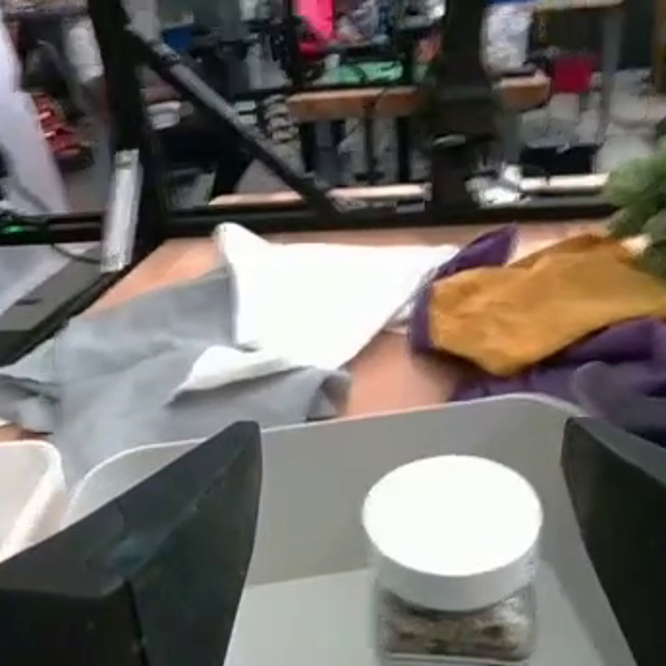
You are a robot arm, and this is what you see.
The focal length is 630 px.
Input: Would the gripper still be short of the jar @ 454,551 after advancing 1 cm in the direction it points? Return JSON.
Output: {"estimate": true}
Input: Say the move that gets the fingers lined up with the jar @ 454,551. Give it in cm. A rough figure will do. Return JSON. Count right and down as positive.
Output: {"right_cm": 2, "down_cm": 4}
